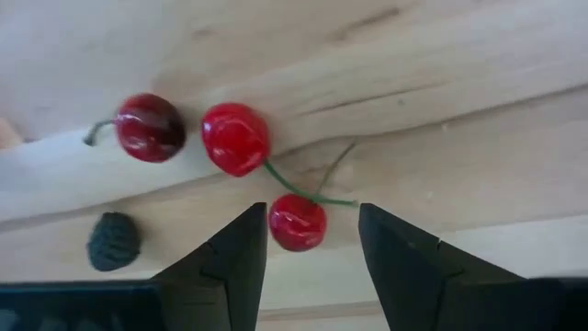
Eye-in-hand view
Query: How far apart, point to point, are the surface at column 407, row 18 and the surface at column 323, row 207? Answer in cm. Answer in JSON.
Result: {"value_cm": 8.0}
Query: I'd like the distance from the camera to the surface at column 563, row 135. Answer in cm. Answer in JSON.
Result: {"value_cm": 10.6}
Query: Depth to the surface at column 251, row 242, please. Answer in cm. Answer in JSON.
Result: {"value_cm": 7.5}
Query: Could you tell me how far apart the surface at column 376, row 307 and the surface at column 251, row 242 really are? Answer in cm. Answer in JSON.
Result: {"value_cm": 12.3}
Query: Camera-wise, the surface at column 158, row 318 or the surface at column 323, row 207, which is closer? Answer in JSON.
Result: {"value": "surface at column 158, row 318"}
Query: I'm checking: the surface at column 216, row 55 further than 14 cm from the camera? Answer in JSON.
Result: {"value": false}
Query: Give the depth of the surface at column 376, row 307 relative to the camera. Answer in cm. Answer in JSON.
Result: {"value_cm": 16.6}
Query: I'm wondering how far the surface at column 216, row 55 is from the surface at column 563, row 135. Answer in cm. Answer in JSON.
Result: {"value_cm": 12.8}
